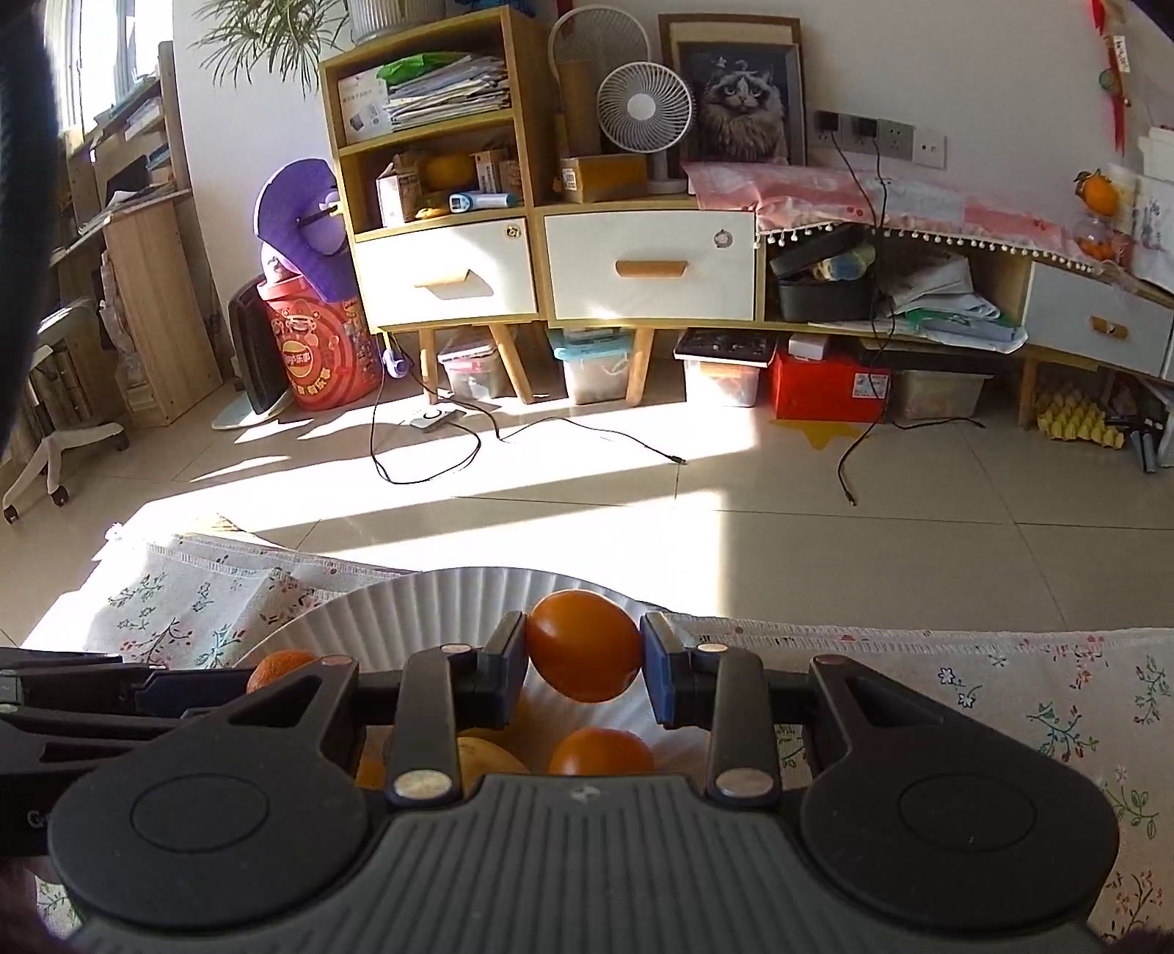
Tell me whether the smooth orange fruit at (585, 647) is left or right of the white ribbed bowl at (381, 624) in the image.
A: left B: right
B
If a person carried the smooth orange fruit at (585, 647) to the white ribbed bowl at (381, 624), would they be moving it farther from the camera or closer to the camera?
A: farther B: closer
A
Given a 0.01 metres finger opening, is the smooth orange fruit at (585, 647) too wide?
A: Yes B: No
A
